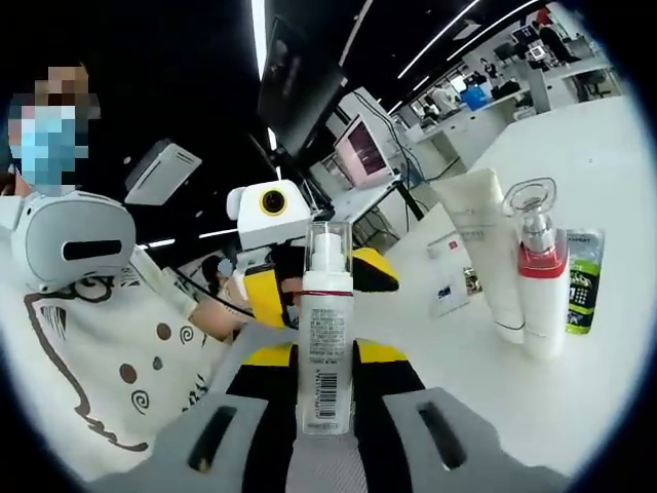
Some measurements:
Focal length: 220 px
[request] Which lies at a shorter distance from the camera: the pump bottle near (326, 329) or the surface at (162, 148)? Answer in JSON.
[reply] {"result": "pump bottle near (326, 329)"}
[request] Which is more close to camera, the surface at (401, 101) or the surface at (323, 432)? Answer in JSON.
[reply] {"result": "surface at (323, 432)"}
[request] Let me know the depth of the surface at (399, 226). Give it in mm. Answer in JSON.
[reply] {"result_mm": 2075}
[request] How far does the surface at (476, 364) lie from the point of view of this shot in mm? Answer in JSON.
[reply] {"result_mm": 168}
[request] How far is the surface at (369, 169) from me, looking through this camera in mm? Answer in JSON.
[reply] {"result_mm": 750}
[request] depth from camera for the surface at (344, 148)
Give it in mm. Answer in JSON.
[reply] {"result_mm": 832}
[request] How far does the pump bottle near (326, 329) sit from the surface at (162, 148) in mm? Answer in JSON.
[reply] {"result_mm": 2686}
